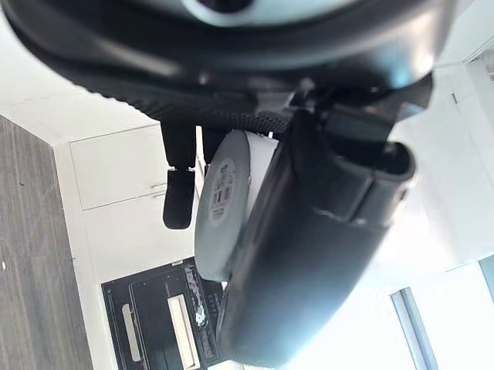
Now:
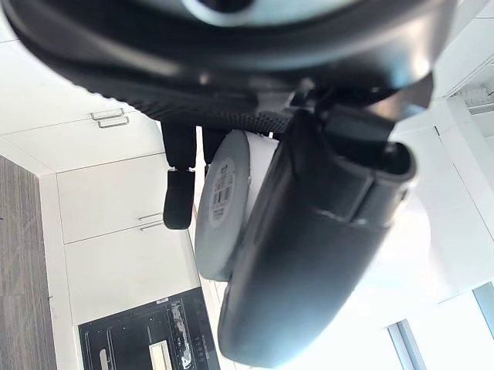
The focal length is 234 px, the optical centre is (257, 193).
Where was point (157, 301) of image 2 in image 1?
[173, 263]
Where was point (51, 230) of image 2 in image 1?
[69, 197]
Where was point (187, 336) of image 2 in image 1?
[201, 295]
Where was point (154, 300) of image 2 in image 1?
[170, 262]
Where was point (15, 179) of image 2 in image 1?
[31, 148]
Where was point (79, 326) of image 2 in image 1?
[102, 284]
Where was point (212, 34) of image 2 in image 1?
on the gripper
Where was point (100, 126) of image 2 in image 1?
hidden
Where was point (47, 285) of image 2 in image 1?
[70, 247]
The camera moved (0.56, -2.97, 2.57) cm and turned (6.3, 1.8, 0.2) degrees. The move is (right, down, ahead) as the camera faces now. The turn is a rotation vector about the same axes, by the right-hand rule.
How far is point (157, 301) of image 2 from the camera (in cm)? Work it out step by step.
Match in image 1: (173, 263)
Lens distortion: small
Corrected for the turn = (173, 263) rotated by (-6.3, -1.8, -0.2) degrees = (161, 294)
Disparity in y = 294 - 301 = -7 px, too small to triangulate
Depth ≈ 131.9 cm
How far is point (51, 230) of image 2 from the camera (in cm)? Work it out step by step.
Match in image 1: (69, 197)
Lens distortion: small
Corrected for the turn = (69, 197) rotated by (-6.3, -1.8, -0.2) degrees = (55, 224)
Disparity in y = 224 - 230 = -6 px, too small to triangulate
Depth ≈ 135.5 cm
